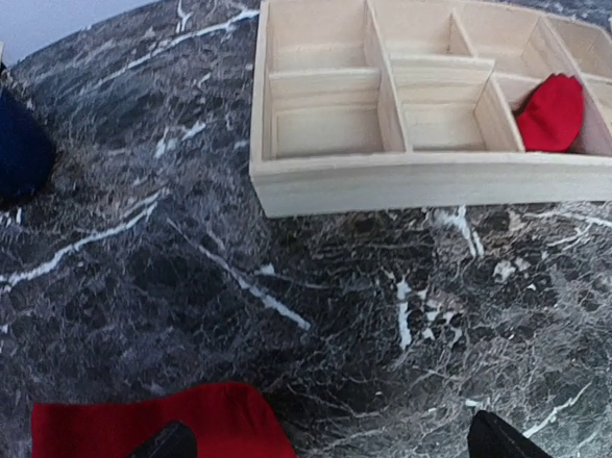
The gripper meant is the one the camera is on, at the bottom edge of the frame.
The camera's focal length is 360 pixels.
- Do the fingers need to come up or go down in the wrist cam's view to aim at the bright red fabric sock at (549, 122)?
- It's up.
- Before grasping the wooden tray at (401, 125), what lateral and vertical alignment move is needed? Roughly is fine.
- Move 4 centimetres to the right and 7 centimetres up to align with the wooden tray at (401, 125).
- Which way is the bright red fabric sock at (549, 122) from the gripper, left or right?
- right
- By how much should the gripper move forward to bring its tips level with the bright red fabric sock at (549, 122)? Roughly is fine.
- About 15 centimetres along the axis.
